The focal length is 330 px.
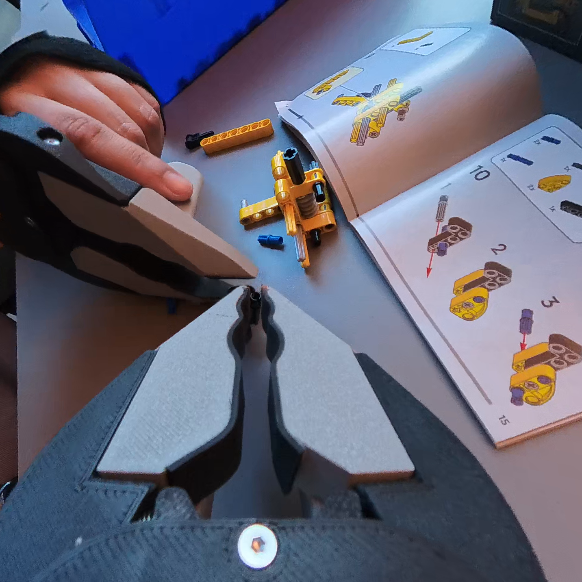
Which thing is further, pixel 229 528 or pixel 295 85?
pixel 295 85

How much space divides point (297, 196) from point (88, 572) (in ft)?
0.531

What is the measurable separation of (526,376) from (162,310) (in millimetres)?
184

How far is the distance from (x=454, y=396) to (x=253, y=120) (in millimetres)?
228

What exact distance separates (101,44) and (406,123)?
0.229 m

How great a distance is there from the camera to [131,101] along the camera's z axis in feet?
0.596

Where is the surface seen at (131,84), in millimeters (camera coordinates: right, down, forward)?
(-93, -117, 191)

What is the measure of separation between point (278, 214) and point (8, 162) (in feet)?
0.440

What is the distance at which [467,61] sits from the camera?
0.178 m

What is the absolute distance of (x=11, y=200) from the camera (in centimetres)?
14.4

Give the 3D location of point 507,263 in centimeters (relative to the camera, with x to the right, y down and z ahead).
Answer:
(9.0, -1.0, 15.1)

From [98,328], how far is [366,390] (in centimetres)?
19.7

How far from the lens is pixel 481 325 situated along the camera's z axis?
14.2 centimetres

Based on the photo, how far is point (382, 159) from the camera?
17.8 centimetres

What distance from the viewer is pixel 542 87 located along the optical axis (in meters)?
0.190

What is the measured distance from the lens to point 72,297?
23.1cm

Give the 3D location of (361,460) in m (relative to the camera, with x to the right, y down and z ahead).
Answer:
(0.014, 0.035, 0.066)

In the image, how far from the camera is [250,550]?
0.047 m

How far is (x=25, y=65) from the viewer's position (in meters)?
0.163
